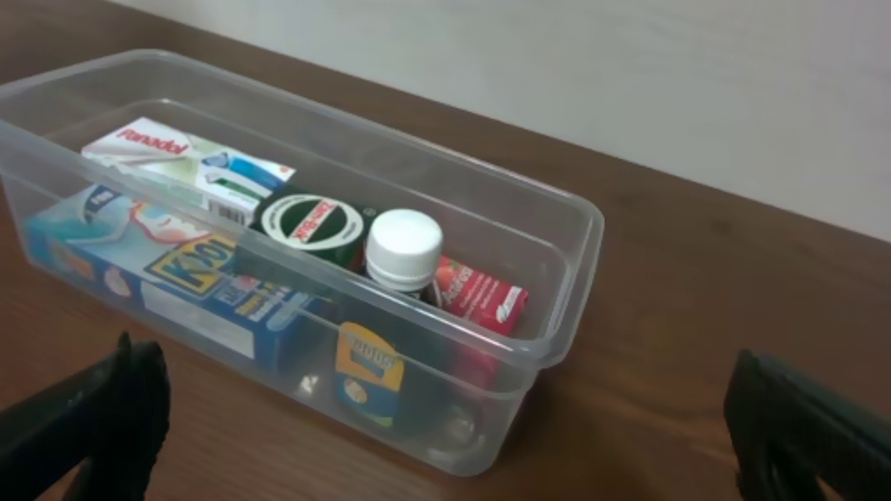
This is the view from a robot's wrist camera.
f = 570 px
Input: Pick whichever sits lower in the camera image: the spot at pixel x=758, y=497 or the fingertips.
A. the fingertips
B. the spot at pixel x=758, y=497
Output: B
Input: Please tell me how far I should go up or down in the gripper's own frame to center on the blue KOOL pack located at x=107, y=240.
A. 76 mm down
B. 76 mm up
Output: A
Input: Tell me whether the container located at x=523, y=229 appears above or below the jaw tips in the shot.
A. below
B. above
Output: B
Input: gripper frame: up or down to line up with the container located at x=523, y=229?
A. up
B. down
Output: B
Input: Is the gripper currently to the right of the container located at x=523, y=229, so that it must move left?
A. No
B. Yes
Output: A
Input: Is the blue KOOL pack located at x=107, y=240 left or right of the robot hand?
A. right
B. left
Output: B
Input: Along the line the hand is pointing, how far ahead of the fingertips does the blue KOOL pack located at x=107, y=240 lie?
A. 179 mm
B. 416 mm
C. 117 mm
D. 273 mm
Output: A
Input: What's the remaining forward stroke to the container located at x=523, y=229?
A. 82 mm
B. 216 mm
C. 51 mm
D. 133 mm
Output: B
